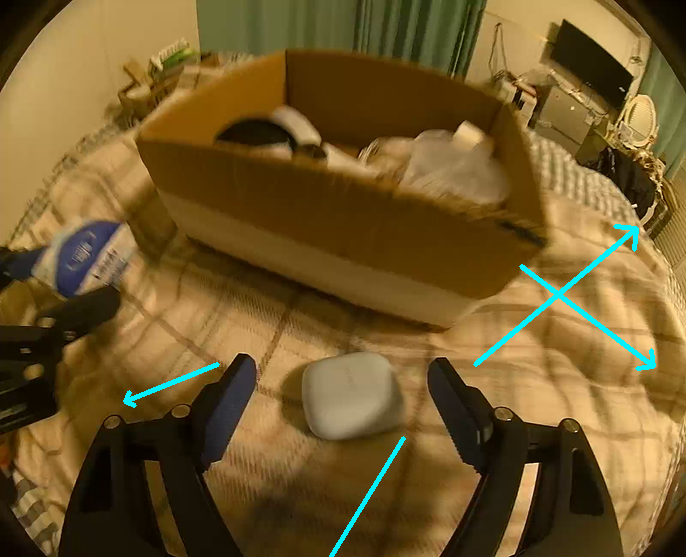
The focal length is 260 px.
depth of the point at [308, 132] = 18.4 cm
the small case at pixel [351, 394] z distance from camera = 11.3 cm
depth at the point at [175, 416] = 6.5 cm
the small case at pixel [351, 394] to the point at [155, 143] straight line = 15.9 cm
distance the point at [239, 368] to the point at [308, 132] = 18.0 cm
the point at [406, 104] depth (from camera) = 19.8 cm
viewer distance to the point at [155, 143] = 9.5 cm
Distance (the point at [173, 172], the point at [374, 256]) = 11.4 cm
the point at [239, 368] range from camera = 9.3 cm
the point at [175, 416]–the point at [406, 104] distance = 27.4 cm
